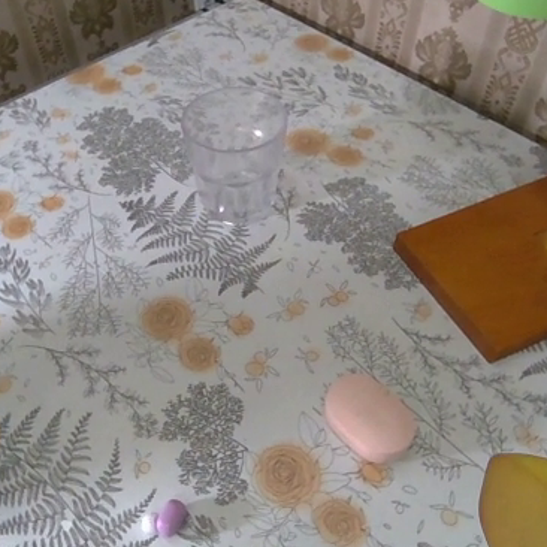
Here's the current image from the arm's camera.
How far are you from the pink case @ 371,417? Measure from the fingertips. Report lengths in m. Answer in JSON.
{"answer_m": 0.293}
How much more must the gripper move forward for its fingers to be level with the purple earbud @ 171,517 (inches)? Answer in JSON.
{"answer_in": 7.1}
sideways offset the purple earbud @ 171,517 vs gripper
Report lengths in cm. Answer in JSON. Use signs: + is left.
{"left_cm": 1.9}
